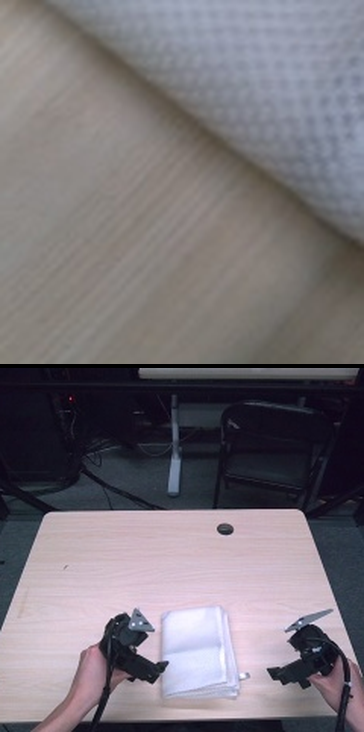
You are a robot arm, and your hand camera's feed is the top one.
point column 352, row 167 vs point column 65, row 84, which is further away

point column 65, row 84

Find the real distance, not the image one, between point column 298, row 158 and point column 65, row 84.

0.064 metres

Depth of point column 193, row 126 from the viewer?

0.177 metres

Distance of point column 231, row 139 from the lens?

0.171 metres

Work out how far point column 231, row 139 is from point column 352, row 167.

0.032 metres

